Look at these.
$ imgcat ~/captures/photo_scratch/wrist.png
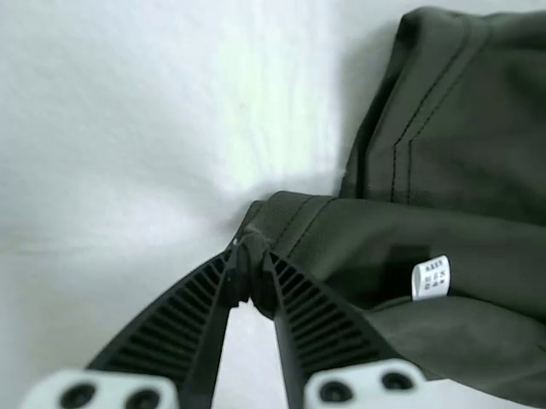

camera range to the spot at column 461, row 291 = 6.0 in
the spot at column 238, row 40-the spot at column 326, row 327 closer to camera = the spot at column 326, row 327
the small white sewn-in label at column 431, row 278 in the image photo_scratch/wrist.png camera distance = 5.8 in
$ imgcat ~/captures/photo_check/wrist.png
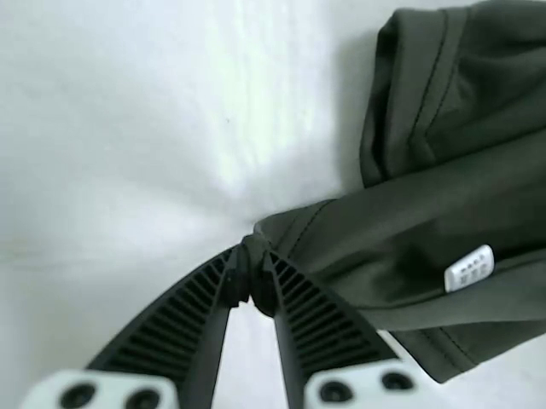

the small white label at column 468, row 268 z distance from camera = 5.6 in
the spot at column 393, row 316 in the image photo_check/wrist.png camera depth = 5.8 in
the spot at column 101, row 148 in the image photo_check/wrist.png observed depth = 5.6 in
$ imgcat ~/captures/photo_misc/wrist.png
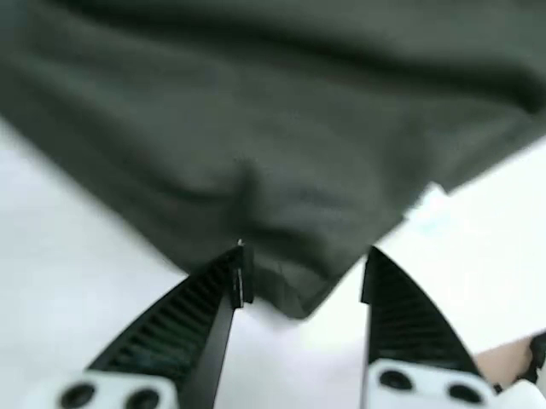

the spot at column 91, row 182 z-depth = 6.3 in
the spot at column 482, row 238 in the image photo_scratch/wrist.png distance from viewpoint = 5.7 in
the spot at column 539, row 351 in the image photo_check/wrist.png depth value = 7.1 in
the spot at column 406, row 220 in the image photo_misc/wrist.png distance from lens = 6.6 in
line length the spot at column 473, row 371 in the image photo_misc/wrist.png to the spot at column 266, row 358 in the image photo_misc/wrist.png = 5.6 in
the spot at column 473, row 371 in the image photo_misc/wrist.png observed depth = 3.0 in
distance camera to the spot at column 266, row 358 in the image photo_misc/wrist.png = 8.0 in
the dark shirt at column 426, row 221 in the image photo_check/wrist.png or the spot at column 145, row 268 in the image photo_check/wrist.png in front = the dark shirt at column 426, row 221 in the image photo_check/wrist.png
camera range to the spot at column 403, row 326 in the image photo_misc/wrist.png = 3.5 in
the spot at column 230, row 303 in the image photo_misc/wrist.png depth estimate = 4.6 in
